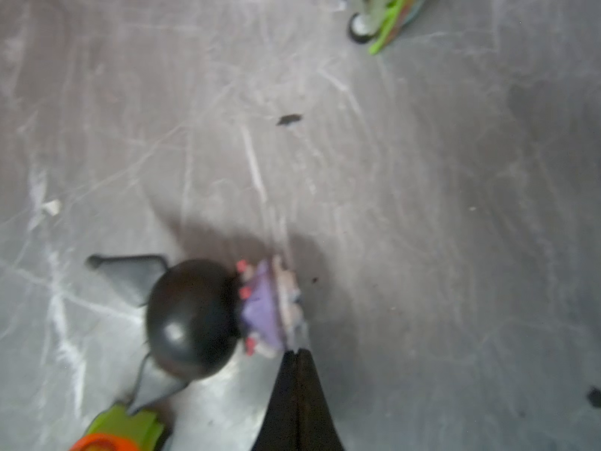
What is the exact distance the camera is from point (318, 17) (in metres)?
0.110

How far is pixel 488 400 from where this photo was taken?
0.354 feet

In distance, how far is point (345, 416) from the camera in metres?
0.108

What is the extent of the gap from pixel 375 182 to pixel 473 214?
43 millimetres

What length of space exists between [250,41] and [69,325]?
141 mm

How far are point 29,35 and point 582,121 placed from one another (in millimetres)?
248

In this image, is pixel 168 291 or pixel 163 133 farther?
pixel 163 133

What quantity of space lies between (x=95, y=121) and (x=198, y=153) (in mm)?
49

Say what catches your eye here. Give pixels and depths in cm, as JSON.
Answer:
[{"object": "figurine", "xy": [194, 319], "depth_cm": 7.9}, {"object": "floor", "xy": [451, 195], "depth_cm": 10.9}]

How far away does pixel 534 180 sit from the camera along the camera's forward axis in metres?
0.109

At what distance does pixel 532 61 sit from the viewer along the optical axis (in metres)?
0.109

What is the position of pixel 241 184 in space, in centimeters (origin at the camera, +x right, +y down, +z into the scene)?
(-2.6, -1.7, 10.9)

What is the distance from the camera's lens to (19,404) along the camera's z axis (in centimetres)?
11.0

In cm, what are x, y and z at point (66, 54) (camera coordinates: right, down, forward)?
(-10.6, -7.3, 11.1)

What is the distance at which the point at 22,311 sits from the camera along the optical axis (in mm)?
110

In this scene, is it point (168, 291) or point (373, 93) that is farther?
point (373, 93)

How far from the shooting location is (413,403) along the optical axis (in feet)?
0.355
